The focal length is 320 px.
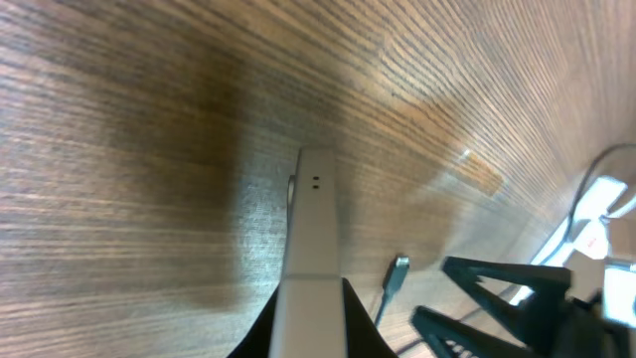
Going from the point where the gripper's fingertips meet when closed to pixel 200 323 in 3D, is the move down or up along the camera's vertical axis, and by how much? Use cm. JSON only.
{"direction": "down", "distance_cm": 2.6}

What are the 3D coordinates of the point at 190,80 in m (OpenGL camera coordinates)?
(-0.032, 0.025, -0.081)

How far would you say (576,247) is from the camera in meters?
0.462

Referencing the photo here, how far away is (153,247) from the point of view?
10.1 centimetres

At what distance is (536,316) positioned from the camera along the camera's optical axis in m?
0.221

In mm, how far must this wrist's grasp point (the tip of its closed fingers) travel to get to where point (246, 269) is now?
46

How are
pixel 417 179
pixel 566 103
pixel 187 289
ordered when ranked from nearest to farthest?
pixel 187 289, pixel 417 179, pixel 566 103

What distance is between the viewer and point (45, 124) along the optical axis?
2.71 inches

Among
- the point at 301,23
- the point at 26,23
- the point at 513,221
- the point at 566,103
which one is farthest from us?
the point at 513,221

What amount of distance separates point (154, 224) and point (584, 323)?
0.735ft

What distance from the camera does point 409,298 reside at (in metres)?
0.265

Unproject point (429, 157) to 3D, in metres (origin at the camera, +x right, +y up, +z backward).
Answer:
(0.057, 0.011, -0.164)

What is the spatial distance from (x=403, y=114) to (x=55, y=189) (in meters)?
0.119

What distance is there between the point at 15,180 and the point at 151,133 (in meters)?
0.030

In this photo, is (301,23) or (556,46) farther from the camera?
(556,46)

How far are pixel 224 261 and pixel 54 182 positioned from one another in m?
0.061

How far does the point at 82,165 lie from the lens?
0.077 m

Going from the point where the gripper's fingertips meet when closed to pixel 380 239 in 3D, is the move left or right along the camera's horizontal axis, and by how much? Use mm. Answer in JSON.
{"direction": "right", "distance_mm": 35}

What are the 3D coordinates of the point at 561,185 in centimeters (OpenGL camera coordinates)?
(26.7, -0.6, -35.0)

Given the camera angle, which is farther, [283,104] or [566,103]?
[566,103]

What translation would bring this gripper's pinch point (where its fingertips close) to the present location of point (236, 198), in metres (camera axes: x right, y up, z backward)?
(-0.027, 0.028, -0.013)

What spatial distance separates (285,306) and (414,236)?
0.156 metres

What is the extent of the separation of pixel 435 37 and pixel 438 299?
10.62 inches

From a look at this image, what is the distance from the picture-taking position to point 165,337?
126 mm

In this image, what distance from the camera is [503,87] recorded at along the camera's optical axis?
0.168m

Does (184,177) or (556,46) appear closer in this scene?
(184,177)

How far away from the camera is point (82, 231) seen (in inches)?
3.36
